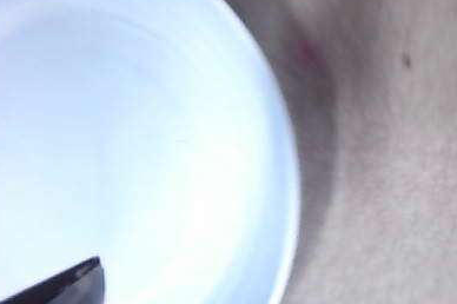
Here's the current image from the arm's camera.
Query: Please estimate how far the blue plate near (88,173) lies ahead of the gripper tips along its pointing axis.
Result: 0.094 m
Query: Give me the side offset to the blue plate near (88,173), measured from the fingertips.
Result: 0.088 m left
